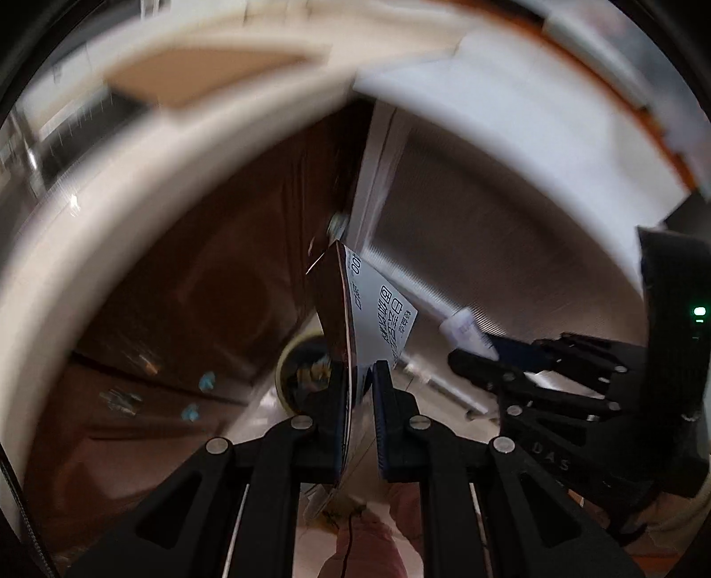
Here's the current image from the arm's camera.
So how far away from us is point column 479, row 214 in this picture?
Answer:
0.288 meters
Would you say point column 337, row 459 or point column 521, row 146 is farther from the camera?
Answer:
point column 521, row 146
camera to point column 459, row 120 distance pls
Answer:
0.190 meters
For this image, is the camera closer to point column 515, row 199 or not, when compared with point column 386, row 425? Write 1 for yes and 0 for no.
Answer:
0
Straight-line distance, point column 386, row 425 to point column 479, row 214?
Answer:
0.287 meters
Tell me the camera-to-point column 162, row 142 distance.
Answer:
0.125 meters
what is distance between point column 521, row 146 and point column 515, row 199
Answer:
0.057 meters
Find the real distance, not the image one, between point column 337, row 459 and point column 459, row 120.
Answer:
0.257 meters
